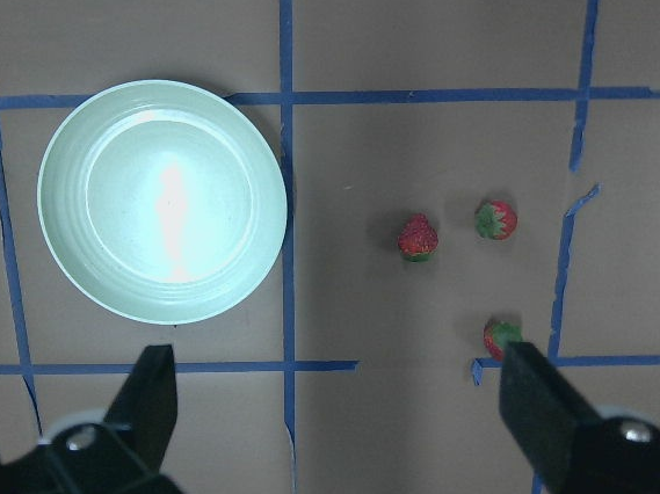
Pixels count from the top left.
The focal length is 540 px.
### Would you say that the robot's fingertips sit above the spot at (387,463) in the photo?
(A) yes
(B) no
A

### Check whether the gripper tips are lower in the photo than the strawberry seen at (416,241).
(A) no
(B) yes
B

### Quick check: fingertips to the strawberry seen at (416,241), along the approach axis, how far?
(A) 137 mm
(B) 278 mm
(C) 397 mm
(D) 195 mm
B

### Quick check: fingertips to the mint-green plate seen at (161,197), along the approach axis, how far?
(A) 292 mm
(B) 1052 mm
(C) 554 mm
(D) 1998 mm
A

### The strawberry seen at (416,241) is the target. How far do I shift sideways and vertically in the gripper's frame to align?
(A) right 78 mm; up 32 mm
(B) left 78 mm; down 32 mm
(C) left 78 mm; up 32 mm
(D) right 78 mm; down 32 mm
D

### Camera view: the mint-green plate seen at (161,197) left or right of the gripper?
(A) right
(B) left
B

